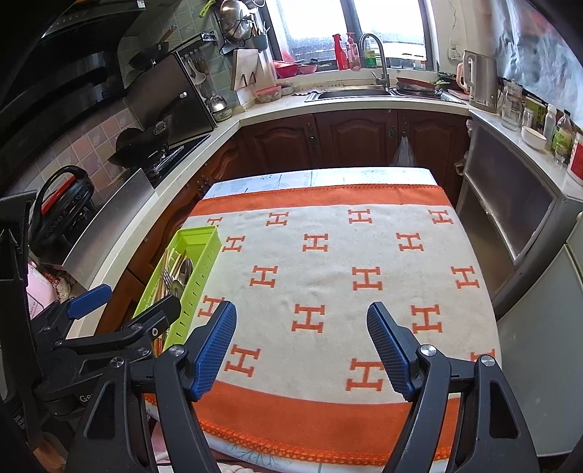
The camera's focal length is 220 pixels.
Need depth of pixel (x=371, y=417) from the camera. Report lengths in centimeters.
Answer:
approximately 20.6 cm
Give me the range from the camera to pixel (x=282, y=211). Report lengths in centimeters.
Answer:
approximately 50.0 cm
What is the direct line distance between pixel (x=415, y=320) and pixel (x=371, y=417) (centimeters)?
Answer:
approximately 14.8 cm
From the camera, how far is pixel (x=353, y=229) (centimeters)?
Answer:
approximately 42.2 cm
Which is the closer of the two, pixel (x=415, y=320) or pixel (x=274, y=229)?
Answer:
pixel (x=415, y=320)
Tell me which of pixel (x=277, y=100) and pixel (x=193, y=232) is more distant from the lens.
Answer:
pixel (x=277, y=100)
